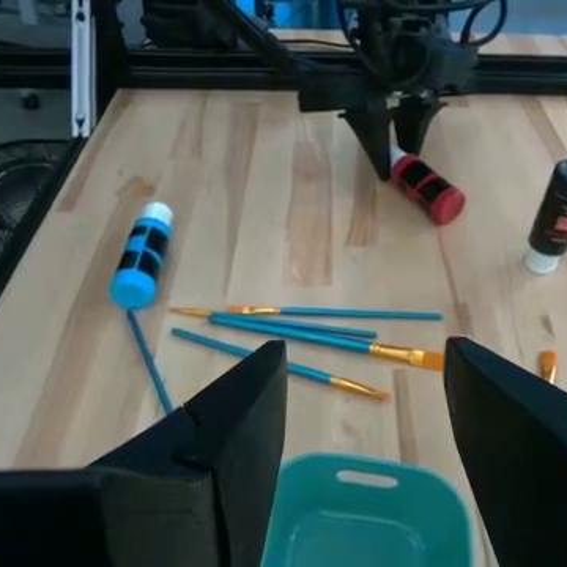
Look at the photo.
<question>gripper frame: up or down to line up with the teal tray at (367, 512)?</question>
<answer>Down.</answer>
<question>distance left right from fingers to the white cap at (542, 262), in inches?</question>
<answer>6.7in right.</answer>
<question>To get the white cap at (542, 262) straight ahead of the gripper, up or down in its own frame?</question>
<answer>Down.</answer>
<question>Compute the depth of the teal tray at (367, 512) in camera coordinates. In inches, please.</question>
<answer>About 11.7in.</answer>
